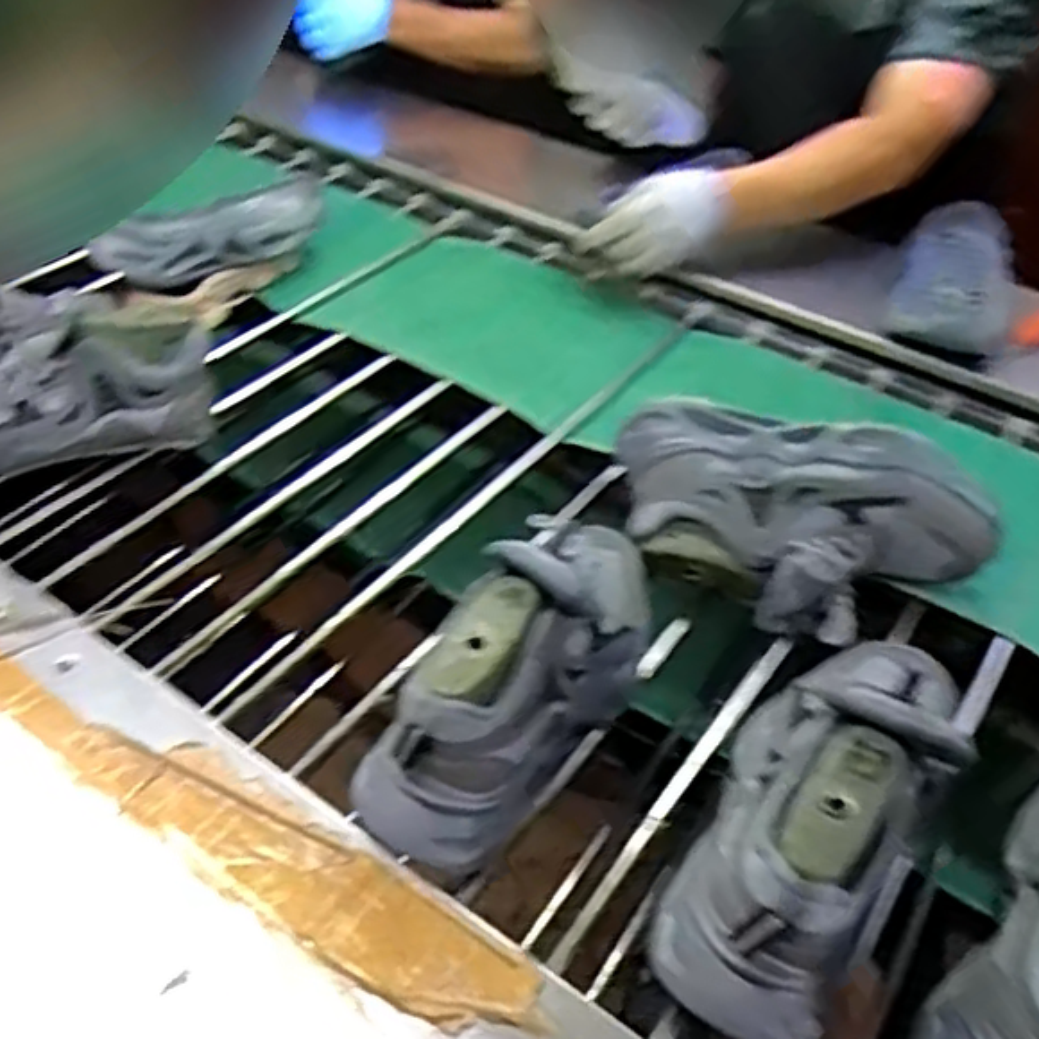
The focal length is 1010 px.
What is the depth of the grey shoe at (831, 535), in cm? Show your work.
Edge pixels: (629, 496), (998, 547)
Actual span across the view ≈ 30.8 cm
Apparent span = √((998 − 629)² + (547 − 496)²) = 373 px
Distance from the camera = focal length × actual span ÷ apparent span = 1010 × 30.8 ÷ 373 = 83.4 cm
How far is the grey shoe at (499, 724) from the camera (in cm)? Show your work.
Edge pixels: (617, 530), (414, 863)
Actual span across the view ≈ 26.5 cm
Apparent span = √((617 − 414)² + (863 − 530)²) = 390 px
Distance from the camera = focal length × actual span ÷ apparent span = 1010 × 26.5 ÷ 390 = 68.6 cm
